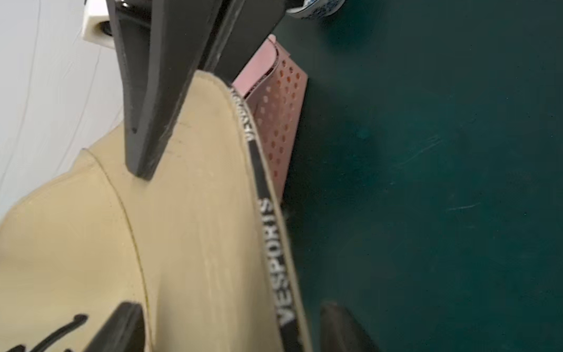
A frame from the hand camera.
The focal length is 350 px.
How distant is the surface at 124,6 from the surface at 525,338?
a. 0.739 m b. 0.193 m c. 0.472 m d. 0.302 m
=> d
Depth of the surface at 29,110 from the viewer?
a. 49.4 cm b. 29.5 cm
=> a
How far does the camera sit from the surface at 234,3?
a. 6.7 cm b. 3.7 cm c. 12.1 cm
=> c
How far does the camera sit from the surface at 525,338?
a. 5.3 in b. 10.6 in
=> b
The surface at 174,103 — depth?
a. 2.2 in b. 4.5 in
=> b
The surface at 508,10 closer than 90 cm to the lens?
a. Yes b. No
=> a
